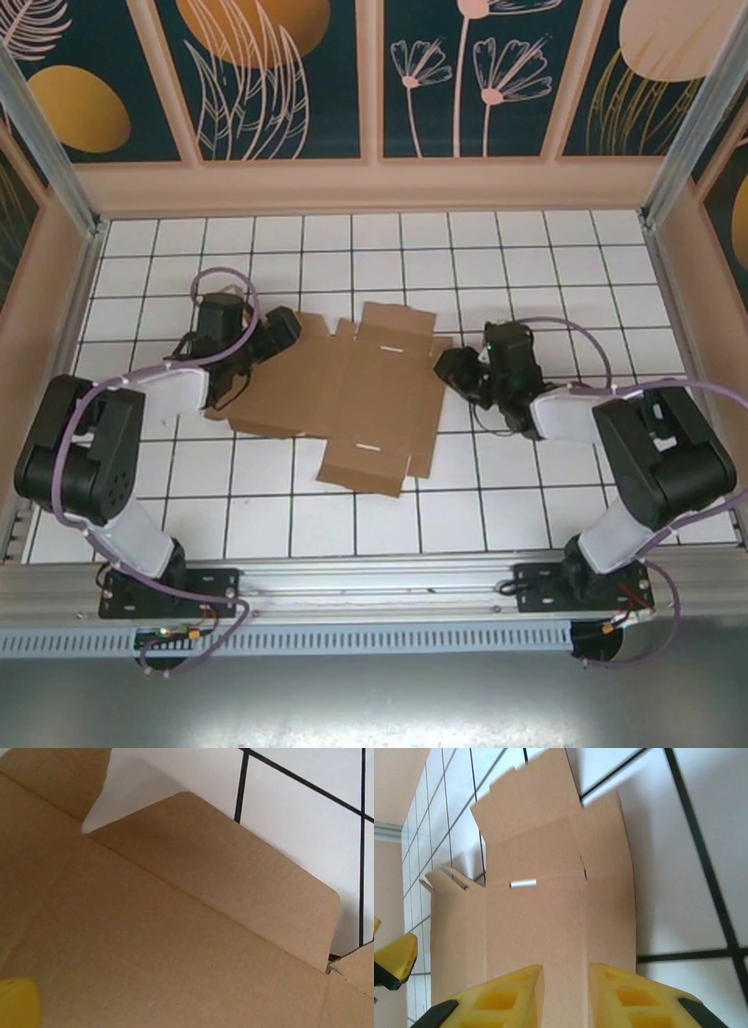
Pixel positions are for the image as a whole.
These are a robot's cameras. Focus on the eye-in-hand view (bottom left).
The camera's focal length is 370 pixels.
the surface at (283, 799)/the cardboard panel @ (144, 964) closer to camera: the cardboard panel @ (144, 964)
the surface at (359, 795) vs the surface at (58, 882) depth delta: 10cm
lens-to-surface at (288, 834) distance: 20cm
